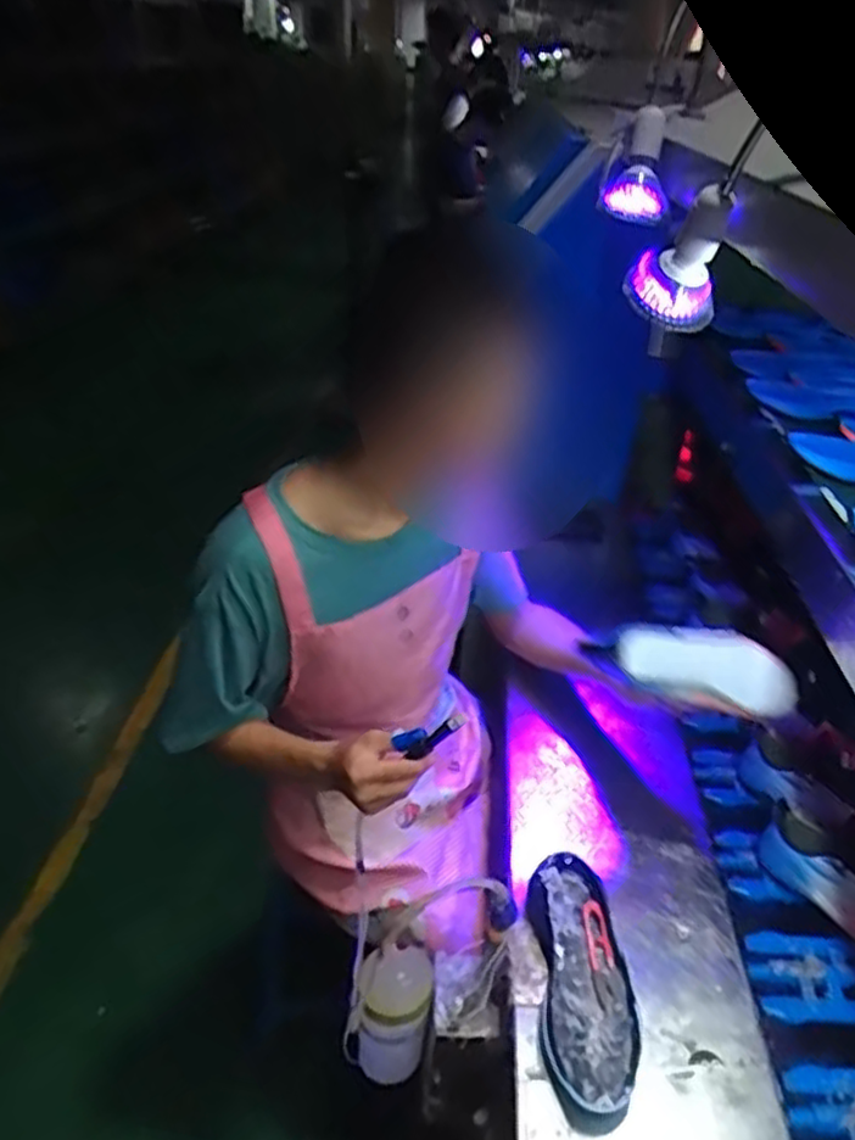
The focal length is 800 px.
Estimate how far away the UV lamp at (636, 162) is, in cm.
98.4
